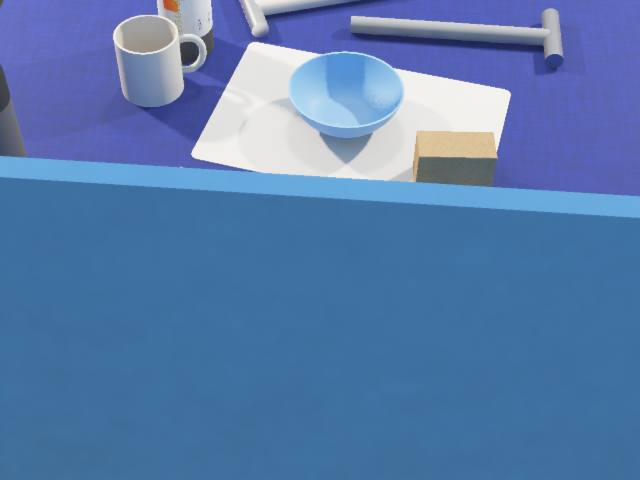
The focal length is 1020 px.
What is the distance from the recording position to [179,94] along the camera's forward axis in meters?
1.440

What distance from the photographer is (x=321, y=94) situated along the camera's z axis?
4.690 feet

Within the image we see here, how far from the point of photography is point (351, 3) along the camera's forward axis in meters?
1.593

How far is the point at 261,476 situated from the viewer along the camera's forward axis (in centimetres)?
97.9

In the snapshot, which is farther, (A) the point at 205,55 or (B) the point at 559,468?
(A) the point at 205,55

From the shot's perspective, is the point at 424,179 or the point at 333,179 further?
the point at 424,179

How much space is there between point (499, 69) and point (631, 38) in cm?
22.4

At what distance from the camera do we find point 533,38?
1512 mm

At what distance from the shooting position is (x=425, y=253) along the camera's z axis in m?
0.718

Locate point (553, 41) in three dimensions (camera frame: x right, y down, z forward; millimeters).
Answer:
(343, -291, 1495)

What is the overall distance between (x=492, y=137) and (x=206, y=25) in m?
0.453

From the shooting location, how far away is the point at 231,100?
1434 millimetres

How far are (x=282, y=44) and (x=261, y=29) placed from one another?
0.126ft

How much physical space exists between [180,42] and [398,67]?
32.0 cm

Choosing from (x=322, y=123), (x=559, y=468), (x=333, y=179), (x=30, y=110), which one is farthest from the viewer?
(x=30, y=110)

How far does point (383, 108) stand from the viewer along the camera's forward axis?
1.407 meters

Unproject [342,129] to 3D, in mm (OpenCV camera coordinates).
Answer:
(29, -144, 1327)
